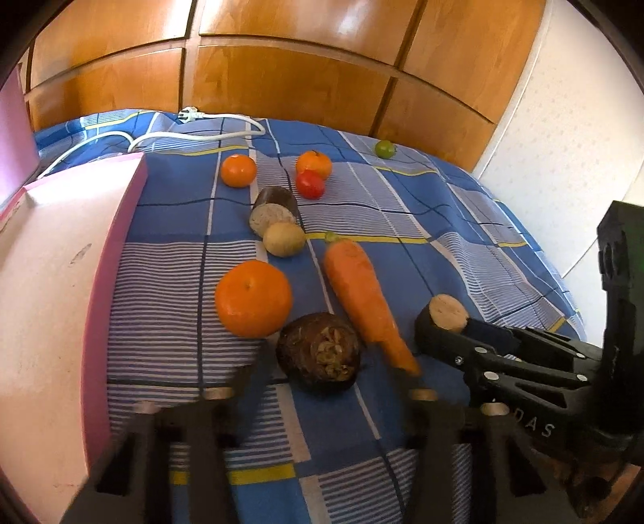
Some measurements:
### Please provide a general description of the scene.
Several fruits and vegetables, including a carrot, are spread out on a patterned blue cloth. Black robotic parts extend into the view from the bottom and the right, and a pink-edged tray or box lies on the left. Glossy brown panels and a pale wall are visible in the background.

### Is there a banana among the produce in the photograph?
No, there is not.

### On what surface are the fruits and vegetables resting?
A blue plaid cloth

### Report the point-to-point distance between the long carrot near (358, 294) and the point near (282, 81). Measure in mm. No need to be exact. Return JSON.
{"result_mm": 417}

### Give me the depth of the point near (282, 81). Measure in mm. No need to be exact. Return JSON.
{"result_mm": 329}

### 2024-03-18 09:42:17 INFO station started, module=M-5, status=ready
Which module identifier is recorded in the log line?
M-5

